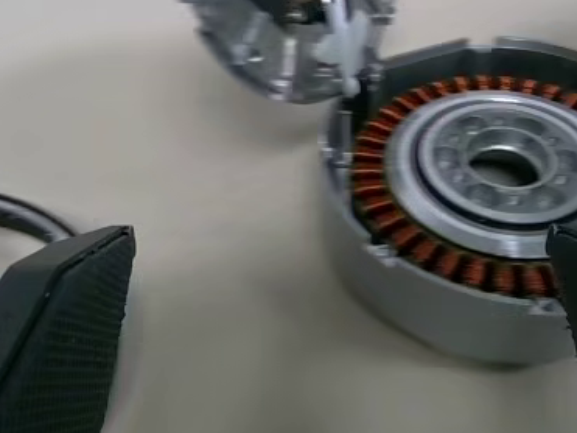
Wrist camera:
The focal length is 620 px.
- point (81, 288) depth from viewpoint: 78 mm
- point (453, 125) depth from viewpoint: 155 mm
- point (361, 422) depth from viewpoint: 127 mm
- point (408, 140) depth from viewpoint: 153 mm
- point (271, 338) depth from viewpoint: 143 mm
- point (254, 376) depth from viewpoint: 136 mm
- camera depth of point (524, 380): 131 mm
